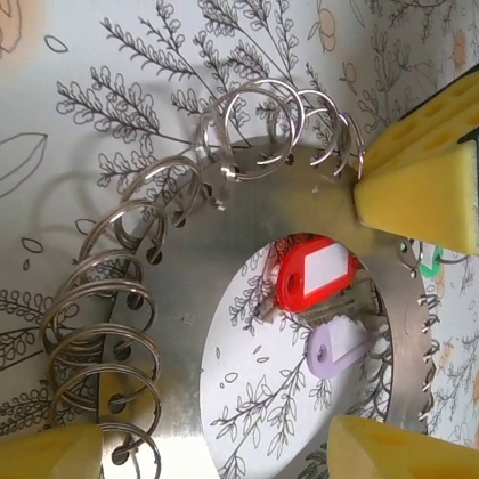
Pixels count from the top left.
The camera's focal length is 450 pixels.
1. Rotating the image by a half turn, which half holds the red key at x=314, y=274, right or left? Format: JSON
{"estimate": "left"}
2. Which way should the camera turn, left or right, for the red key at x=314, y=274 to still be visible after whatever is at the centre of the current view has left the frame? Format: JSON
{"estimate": "right"}
